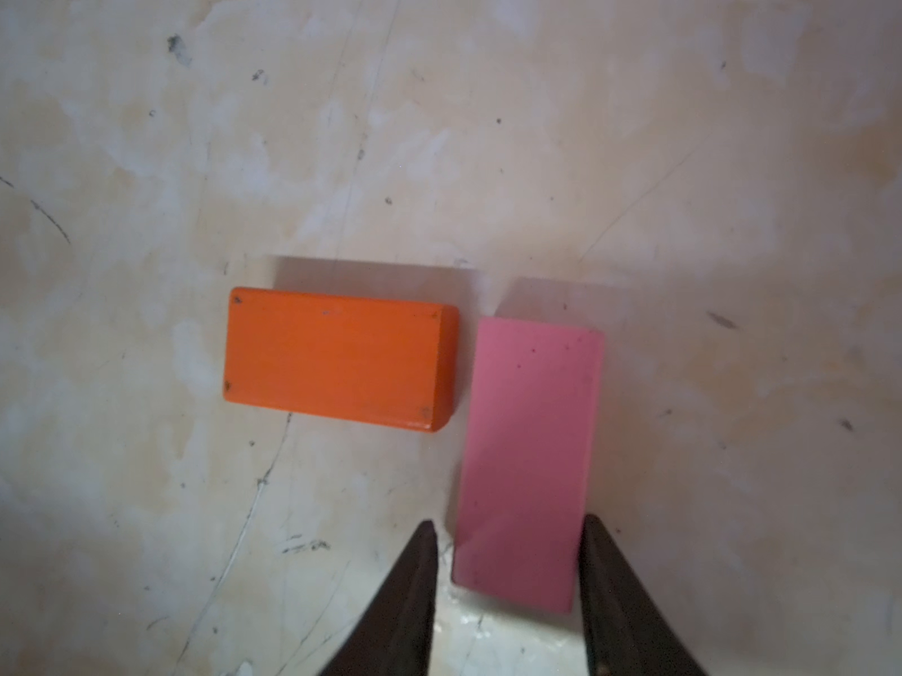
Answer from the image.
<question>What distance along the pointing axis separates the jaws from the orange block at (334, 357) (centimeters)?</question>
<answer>~1.9 cm</answer>
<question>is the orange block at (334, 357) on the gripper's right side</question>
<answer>No</answer>
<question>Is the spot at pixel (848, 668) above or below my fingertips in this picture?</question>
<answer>Below</answer>
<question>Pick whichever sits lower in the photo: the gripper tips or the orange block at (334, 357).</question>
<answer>The gripper tips</answer>
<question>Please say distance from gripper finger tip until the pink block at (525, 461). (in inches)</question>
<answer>~1.0 in</answer>
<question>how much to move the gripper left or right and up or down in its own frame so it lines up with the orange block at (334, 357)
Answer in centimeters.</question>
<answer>4.2 cm left; 4.0 cm up</answer>
